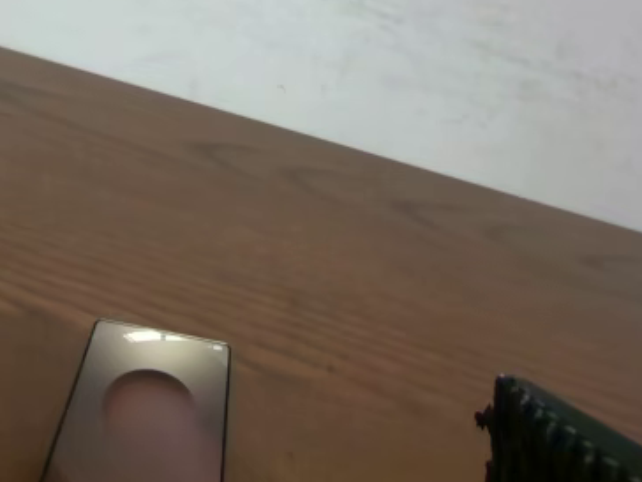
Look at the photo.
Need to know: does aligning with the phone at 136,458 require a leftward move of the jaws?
yep

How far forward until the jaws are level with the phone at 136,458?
11.2 centimeters

